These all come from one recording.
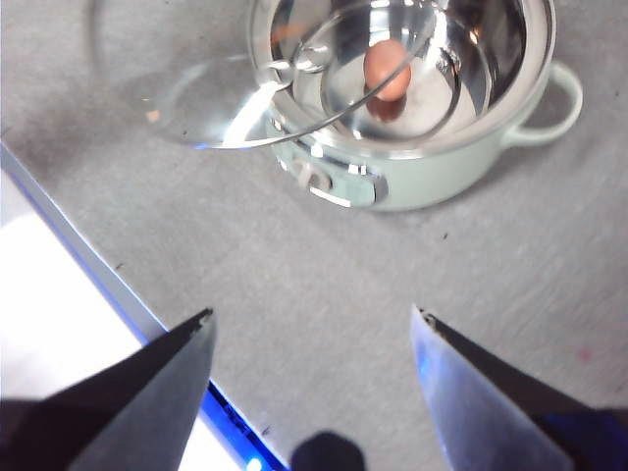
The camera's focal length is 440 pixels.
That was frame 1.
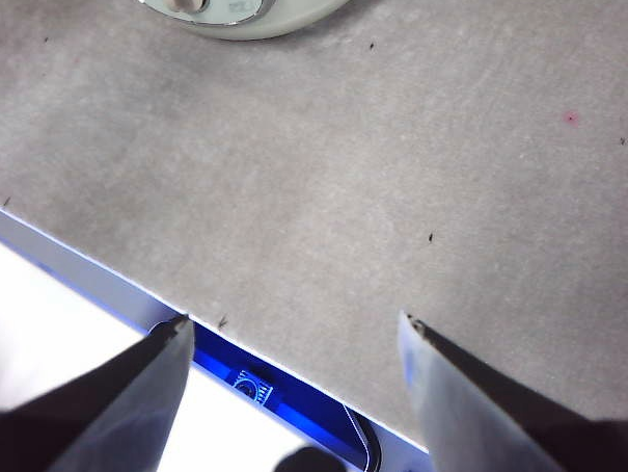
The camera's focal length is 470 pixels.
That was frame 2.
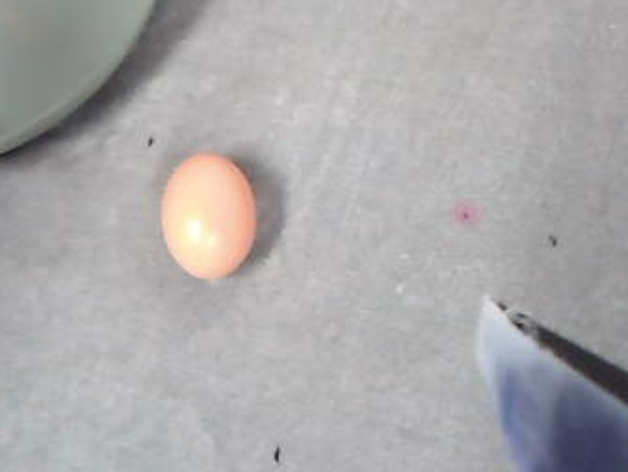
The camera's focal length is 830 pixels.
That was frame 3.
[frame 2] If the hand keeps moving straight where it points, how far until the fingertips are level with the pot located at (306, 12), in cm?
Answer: The fingertips would draw level with the pot located at (306, 12) after a forward move of 27.5 cm.
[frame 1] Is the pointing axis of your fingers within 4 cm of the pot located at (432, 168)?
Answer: No
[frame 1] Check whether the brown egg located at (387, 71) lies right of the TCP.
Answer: Yes
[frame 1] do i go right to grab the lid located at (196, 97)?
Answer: No
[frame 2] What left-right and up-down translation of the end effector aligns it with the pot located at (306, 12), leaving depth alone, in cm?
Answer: Pointing the fingers straight at the pot located at (306, 12) calls for a shift of 0.3 cm to the right and 10.1 cm up.
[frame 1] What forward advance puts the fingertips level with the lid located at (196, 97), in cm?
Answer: In the gripper's forward direction, the gap from the tips to the lid located at (196, 97) measures 40.9 cm.
